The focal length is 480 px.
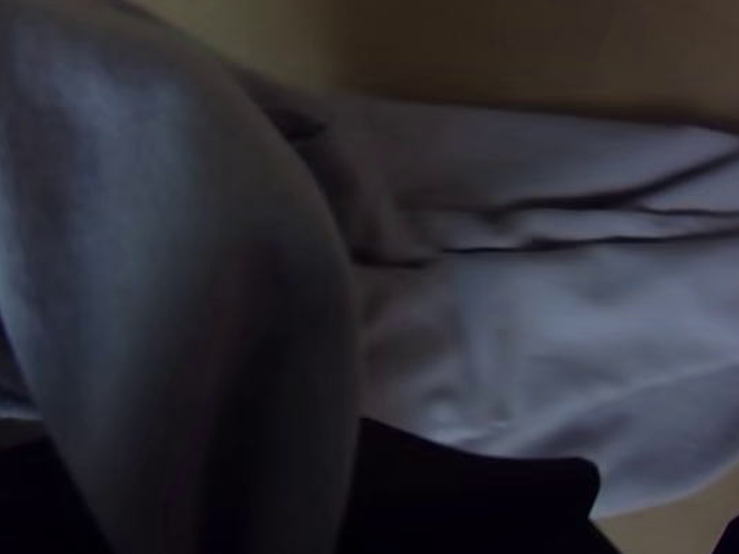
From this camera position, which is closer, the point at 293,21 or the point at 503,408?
the point at 503,408

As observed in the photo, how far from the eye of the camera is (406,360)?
18.8 cm

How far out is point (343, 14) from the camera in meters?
0.208

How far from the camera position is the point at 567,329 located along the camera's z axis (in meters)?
0.184

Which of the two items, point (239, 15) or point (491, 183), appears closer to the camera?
point (491, 183)

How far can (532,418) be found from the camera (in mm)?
183

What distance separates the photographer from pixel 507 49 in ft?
0.659

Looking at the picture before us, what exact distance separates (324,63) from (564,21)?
12.4 centimetres

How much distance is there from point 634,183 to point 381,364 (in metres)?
0.144

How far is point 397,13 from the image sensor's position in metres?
0.205

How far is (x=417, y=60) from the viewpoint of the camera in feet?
0.672

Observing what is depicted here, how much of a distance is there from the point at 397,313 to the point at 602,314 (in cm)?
9.0

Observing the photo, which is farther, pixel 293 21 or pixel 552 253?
pixel 293 21

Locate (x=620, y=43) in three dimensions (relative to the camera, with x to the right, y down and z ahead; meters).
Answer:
(0.136, -0.111, 0.198)

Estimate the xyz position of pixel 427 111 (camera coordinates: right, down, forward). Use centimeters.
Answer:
(2.7, -6.8, 19.4)

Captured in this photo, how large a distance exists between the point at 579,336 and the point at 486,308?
43 millimetres

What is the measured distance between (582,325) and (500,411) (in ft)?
0.156

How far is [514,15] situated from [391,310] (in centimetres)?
15.2

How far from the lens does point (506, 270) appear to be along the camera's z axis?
0.186 metres

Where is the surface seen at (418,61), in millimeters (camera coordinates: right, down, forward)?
(27, -97, 205)

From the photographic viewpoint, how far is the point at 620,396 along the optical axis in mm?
194
